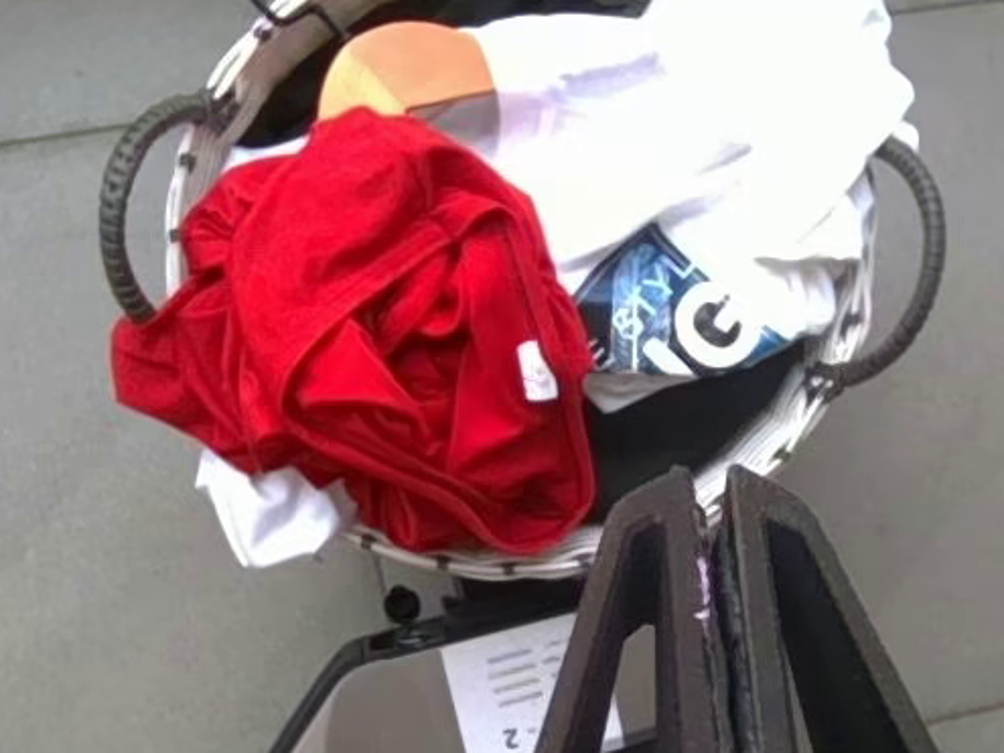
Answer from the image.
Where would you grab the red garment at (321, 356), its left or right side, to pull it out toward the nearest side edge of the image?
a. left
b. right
a
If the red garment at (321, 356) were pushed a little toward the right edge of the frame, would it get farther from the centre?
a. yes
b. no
b
